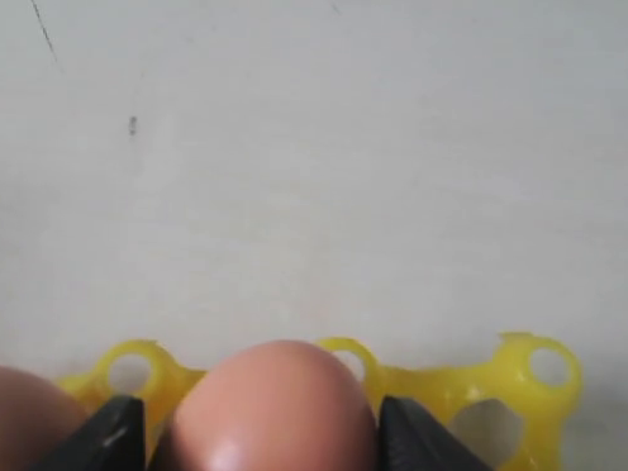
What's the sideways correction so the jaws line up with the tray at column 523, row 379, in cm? Maybe 6.9 centimetres right.
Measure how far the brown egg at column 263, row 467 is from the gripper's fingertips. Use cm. Something like 2.3 centimetres.
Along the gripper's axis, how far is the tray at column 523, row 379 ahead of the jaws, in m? It's 0.045 metres.
